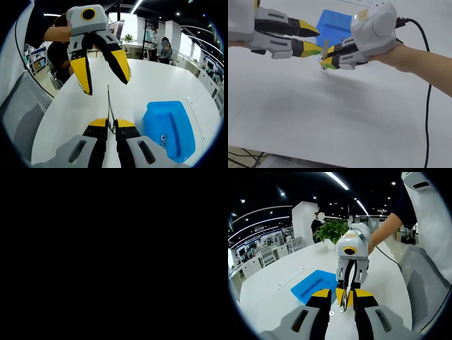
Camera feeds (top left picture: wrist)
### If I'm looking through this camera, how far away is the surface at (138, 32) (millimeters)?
around 3080mm

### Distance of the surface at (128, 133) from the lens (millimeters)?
around 66mm

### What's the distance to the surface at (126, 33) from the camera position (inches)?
around 126.4in

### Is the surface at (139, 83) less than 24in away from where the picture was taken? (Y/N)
Y

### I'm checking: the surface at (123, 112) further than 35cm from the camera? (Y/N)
N

